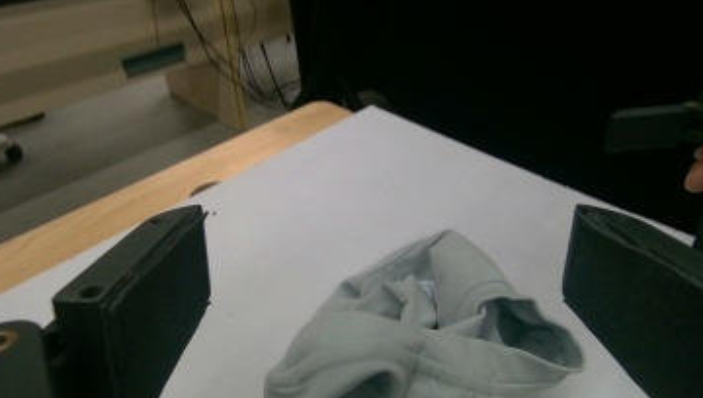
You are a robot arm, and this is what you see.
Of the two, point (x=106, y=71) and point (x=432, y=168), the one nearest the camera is point (x=432, y=168).
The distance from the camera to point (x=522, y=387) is 8 inches.
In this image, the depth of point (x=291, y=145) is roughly 22 inches.
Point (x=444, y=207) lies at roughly 16 inches from the camera.
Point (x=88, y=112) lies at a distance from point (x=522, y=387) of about 84 inches.
